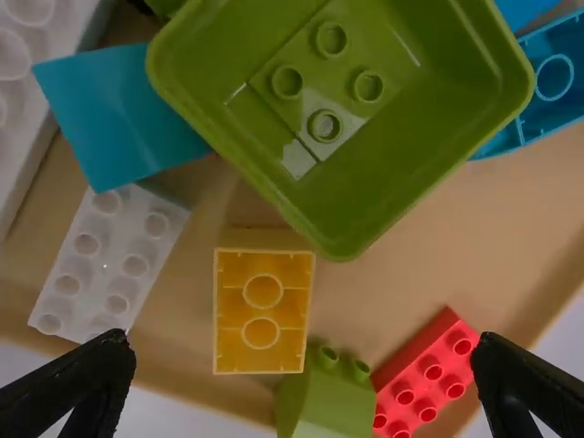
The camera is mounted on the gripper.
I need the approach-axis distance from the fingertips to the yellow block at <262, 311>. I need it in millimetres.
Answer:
The yellow block at <262, 311>: 26 mm.
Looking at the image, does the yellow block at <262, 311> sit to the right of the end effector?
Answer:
no
